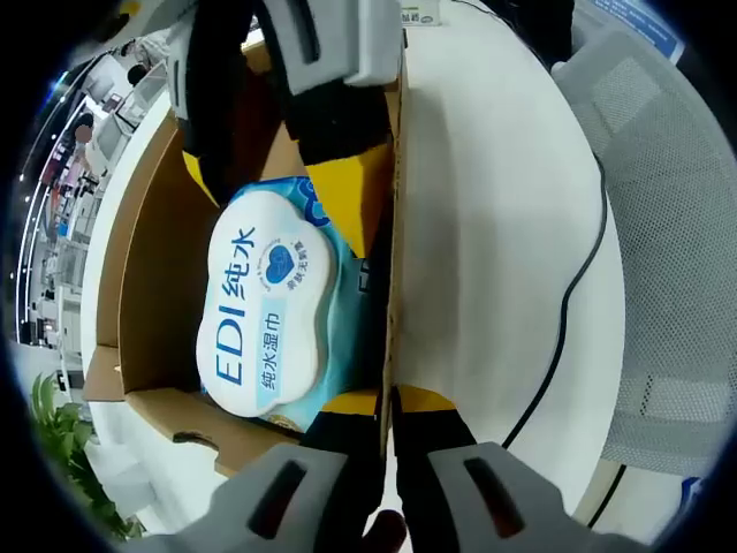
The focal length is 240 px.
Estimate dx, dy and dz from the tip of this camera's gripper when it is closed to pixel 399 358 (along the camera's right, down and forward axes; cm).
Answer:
(1.2, -0.3, 1.8)

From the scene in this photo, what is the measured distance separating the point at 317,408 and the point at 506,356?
0.113m

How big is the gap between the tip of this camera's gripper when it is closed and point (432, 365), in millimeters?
35

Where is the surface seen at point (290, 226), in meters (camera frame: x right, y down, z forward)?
(-0.040, -0.023, 0.098)

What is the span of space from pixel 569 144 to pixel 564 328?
17.1cm

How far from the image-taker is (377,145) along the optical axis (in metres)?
0.063

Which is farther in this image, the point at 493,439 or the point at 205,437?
the point at 493,439

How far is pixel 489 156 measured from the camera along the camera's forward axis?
15.7 centimetres

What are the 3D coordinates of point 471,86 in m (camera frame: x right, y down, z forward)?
(0.088, -0.193, 0.174)

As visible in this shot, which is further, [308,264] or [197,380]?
[197,380]

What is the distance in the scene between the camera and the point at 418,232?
0.506 ft

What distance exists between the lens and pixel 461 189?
155 mm

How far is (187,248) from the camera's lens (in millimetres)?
124

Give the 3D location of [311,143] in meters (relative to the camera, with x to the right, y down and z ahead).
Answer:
(-0.020, -0.039, 0.059)

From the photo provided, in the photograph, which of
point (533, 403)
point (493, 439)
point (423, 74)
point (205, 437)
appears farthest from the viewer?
point (423, 74)

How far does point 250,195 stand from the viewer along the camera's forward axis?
0.104 metres

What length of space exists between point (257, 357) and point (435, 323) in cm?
10.1

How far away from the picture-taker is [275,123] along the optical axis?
0.614 ft

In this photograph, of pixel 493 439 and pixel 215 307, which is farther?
pixel 493 439

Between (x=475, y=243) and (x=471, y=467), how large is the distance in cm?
12.8

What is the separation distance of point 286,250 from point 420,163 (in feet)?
0.398

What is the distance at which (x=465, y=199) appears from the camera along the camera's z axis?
6.05 inches

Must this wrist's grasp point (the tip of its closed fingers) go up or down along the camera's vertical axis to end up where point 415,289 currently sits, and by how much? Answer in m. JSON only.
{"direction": "up", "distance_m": 0.045}

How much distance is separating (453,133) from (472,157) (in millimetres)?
29

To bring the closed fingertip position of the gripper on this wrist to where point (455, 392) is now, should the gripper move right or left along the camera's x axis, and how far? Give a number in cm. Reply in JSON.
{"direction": "right", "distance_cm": 4.7}

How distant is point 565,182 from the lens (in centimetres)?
14.5

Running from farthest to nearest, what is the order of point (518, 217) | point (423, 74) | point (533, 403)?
point (423, 74), point (518, 217), point (533, 403)
